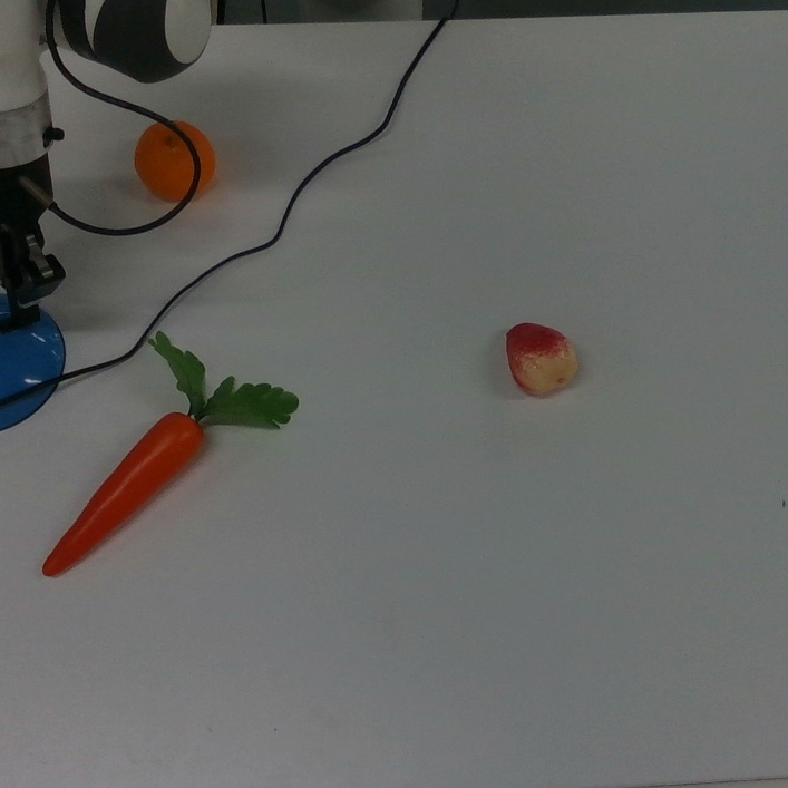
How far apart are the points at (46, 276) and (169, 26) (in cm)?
23.0
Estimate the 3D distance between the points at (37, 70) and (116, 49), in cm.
6.1
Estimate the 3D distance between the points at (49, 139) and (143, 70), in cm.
9.5
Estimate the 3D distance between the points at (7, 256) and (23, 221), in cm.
4.8
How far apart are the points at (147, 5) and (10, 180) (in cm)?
17.5
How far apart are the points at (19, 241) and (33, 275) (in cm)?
2.9
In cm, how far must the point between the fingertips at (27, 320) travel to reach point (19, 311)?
2.3
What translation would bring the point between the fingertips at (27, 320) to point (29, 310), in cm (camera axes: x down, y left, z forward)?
-0.7, -1.2, -2.4
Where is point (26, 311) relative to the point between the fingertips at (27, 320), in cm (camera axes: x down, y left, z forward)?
-0.6, -0.9, -2.5
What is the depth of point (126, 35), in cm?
71.9
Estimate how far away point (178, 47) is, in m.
0.74
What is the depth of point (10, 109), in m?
0.73
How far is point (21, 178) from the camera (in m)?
0.78
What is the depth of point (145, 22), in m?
0.72
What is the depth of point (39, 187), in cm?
78.9
